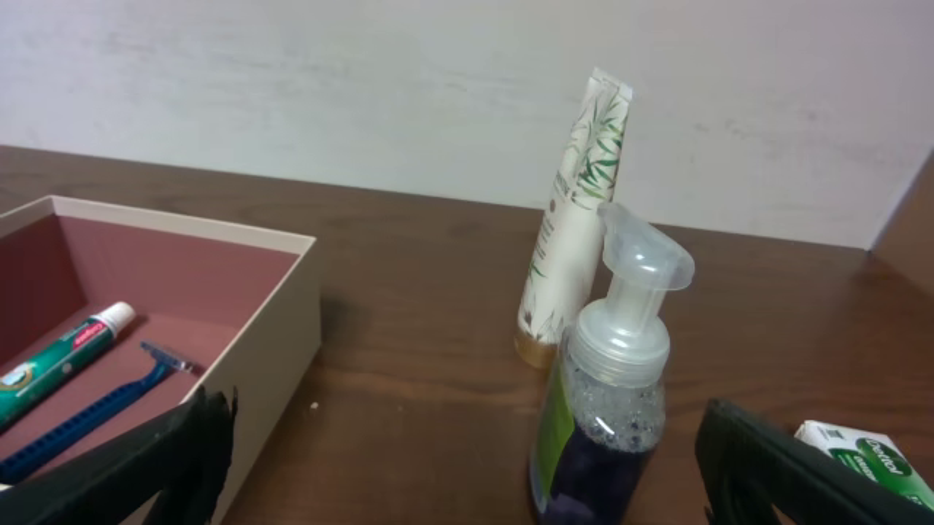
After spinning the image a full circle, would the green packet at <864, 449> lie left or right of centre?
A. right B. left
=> A.
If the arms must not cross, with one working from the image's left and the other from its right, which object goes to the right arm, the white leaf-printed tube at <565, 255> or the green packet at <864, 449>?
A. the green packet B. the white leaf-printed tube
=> A.
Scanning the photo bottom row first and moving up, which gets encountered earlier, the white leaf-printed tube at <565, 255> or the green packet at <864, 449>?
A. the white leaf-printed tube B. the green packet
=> B.
